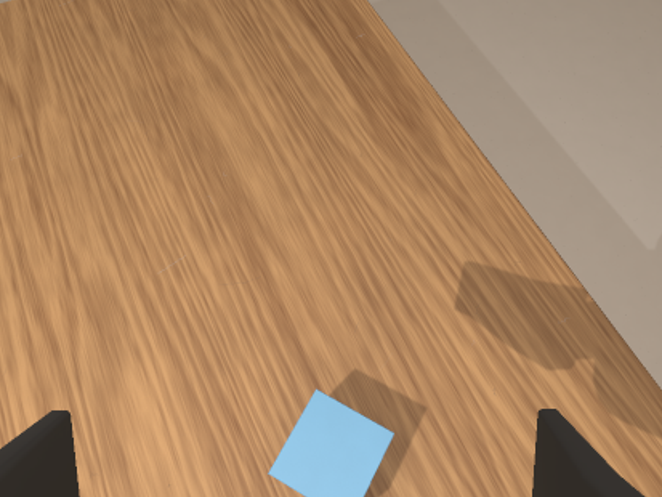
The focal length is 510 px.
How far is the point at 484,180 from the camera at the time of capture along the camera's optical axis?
41.5 cm

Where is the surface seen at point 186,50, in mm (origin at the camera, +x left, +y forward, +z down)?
(135, 490, -187)

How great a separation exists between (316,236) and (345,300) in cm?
5.8

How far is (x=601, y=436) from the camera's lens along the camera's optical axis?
32.5 centimetres

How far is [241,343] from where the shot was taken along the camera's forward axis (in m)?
0.363

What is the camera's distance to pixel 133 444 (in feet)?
1.104

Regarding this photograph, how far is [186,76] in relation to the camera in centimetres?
47.6

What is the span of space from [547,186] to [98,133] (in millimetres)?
1289

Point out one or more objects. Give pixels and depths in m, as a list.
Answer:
- block (332,456): 0.280 m

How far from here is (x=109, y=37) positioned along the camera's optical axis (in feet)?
1.642

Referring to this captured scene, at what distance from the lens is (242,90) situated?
1.530 ft

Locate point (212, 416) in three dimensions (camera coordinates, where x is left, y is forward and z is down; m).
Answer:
(0.077, 0.342, 0.110)

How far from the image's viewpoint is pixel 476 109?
156.9 cm
